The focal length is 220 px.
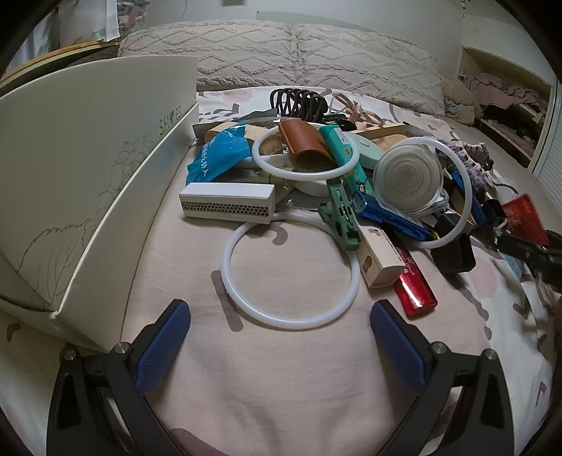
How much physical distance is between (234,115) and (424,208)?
31.2 cm

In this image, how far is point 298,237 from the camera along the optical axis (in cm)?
13.6

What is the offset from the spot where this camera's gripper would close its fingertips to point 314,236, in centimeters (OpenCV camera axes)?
(2.3, -3.7, 0.6)

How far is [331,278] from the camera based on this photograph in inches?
4.60

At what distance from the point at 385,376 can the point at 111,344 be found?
13.2 centimetres

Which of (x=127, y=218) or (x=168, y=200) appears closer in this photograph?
(x=127, y=218)

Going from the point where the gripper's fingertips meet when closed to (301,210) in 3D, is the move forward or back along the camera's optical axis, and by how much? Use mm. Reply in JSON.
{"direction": "forward", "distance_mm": 24}

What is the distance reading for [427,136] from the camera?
19.9 centimetres

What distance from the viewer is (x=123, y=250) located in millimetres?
95

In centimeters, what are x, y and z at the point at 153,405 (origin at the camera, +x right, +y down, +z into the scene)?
(-5.6, 7.3, 6.2)

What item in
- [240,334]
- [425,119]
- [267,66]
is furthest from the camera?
[267,66]

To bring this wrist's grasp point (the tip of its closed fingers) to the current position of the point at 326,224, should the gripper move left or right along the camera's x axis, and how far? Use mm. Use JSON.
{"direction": "right", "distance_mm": 32}

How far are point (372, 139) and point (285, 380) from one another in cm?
24.5

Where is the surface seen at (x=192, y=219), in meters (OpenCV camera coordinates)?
(-0.060, -0.015, 0.143)

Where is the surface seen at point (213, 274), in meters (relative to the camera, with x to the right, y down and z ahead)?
(-0.036, 0.019, 0.114)

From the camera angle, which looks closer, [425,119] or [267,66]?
[425,119]

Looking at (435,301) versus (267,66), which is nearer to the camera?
(435,301)

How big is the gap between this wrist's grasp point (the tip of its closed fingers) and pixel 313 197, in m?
0.08

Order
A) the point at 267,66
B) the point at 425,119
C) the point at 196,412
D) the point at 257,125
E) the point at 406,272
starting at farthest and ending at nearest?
the point at 267,66, the point at 425,119, the point at 257,125, the point at 406,272, the point at 196,412

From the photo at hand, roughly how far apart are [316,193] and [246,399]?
5.42 inches

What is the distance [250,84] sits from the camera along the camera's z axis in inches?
20.18

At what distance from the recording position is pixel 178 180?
0.580ft

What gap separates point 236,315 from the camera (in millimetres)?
99

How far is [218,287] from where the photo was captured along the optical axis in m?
0.11

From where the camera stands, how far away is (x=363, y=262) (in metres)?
0.12

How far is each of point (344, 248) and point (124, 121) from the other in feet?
0.48

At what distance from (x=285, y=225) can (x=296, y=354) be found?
8.2 centimetres
